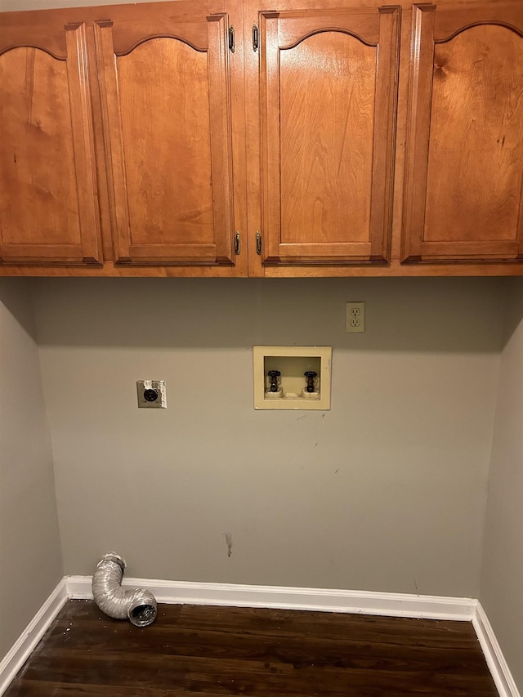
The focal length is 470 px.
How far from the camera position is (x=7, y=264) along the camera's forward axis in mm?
1546

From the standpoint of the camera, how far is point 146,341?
6.14 feet

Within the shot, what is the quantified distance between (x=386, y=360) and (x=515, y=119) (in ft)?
2.86

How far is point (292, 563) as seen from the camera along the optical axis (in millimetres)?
2018

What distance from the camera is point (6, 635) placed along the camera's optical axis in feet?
5.65

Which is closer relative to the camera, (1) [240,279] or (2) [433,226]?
(2) [433,226]

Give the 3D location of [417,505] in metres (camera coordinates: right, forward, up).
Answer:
(0.63, 1.91, -0.63)

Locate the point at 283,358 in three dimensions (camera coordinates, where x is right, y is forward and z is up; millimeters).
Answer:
(87, 1893, -39)

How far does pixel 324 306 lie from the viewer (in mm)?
1781

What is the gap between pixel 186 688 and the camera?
1.69m

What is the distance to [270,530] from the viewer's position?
200 centimetres

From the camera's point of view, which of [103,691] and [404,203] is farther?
[103,691]

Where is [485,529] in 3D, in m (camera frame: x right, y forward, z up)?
(0.89, 1.89, -0.73)

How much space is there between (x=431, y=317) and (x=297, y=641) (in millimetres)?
1362

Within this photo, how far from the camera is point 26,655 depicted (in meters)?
1.82

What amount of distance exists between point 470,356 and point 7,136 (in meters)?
1.73

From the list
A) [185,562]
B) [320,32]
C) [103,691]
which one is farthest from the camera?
[185,562]

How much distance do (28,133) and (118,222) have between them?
37cm

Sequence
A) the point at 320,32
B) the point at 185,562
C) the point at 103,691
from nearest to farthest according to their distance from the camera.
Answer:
the point at 320,32 < the point at 103,691 < the point at 185,562

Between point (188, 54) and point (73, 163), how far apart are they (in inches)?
18.3

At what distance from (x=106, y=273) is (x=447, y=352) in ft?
4.10

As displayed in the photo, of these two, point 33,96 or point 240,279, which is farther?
point 240,279

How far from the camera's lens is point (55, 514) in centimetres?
204
